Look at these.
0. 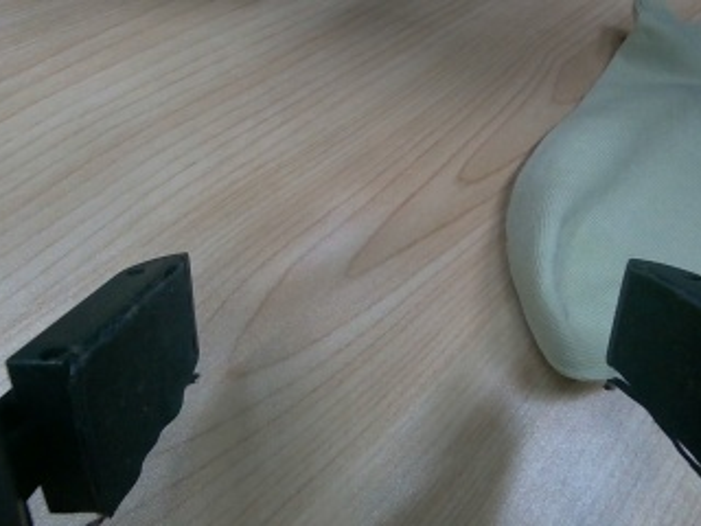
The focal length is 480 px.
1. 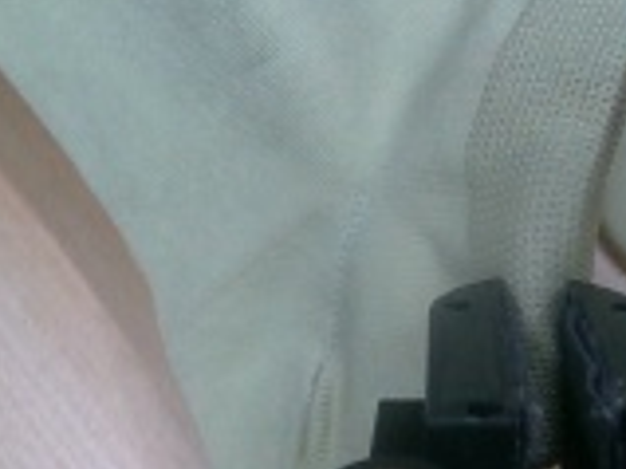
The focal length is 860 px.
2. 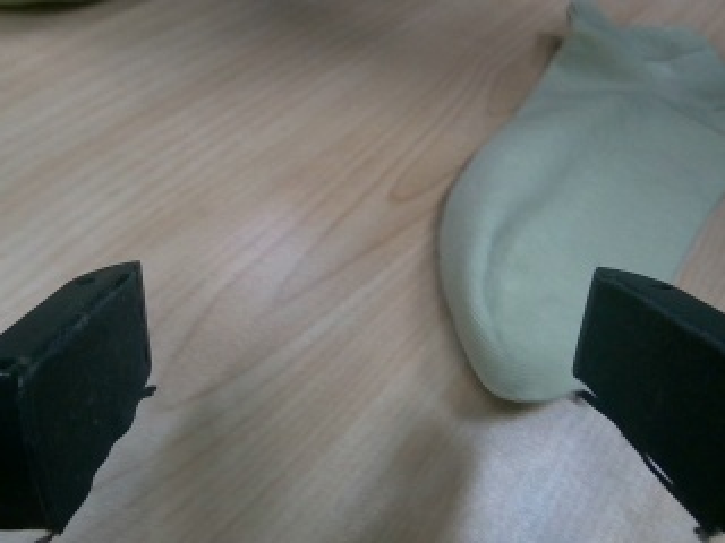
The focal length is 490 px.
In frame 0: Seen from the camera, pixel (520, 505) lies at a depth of 4.1 inches.
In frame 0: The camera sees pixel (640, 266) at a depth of 3.4 inches.
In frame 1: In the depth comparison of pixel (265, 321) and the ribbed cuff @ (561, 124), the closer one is the ribbed cuff @ (561, 124).
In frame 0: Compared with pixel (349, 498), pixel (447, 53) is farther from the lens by 3.2 inches.
